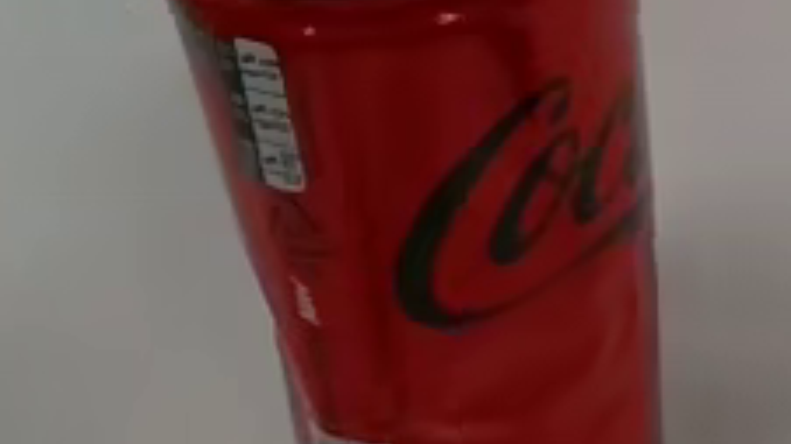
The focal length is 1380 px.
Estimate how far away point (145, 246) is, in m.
0.262
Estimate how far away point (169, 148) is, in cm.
28.8
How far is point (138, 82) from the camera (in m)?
0.311
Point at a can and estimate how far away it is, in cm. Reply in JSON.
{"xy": [428, 187], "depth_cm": 14.3}
